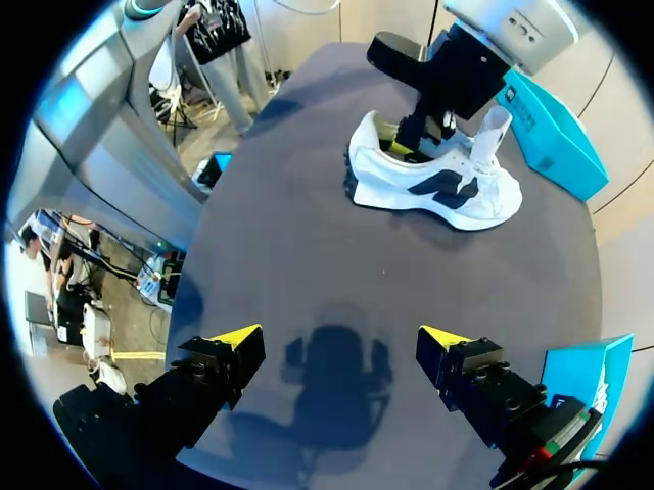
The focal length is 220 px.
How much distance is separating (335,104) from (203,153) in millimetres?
1578

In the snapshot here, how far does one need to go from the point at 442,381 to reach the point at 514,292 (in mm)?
288

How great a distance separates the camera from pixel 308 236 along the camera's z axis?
0.292 m

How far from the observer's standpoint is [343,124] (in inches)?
14.37

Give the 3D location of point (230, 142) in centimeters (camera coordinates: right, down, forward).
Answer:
(-87.8, -86.3, 138.3)

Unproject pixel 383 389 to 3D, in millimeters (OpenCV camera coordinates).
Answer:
(53, 174, 226)

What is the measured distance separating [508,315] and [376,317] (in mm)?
213

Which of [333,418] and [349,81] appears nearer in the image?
[333,418]

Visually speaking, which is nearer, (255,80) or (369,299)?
(369,299)

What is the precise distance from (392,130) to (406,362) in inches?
11.90

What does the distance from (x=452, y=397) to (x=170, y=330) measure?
1.239ft

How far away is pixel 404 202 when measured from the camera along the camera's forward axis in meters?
0.283

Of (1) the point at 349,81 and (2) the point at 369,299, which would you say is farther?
(1) the point at 349,81

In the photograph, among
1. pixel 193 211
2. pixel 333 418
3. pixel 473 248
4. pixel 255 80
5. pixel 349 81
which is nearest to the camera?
pixel 333 418

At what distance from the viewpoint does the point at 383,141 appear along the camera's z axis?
0.254 metres

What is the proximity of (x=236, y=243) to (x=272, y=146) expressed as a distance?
0.639 feet

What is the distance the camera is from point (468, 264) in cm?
27.3

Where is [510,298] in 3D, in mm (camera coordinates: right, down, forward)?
(263, 74, 253)

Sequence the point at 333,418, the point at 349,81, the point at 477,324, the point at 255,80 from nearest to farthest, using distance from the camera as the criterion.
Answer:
the point at 333,418 < the point at 477,324 < the point at 349,81 < the point at 255,80

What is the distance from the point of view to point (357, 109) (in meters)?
0.381

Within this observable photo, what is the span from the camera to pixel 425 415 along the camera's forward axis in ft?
0.685

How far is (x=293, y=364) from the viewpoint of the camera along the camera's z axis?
0.784 feet

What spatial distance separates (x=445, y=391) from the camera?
75 mm
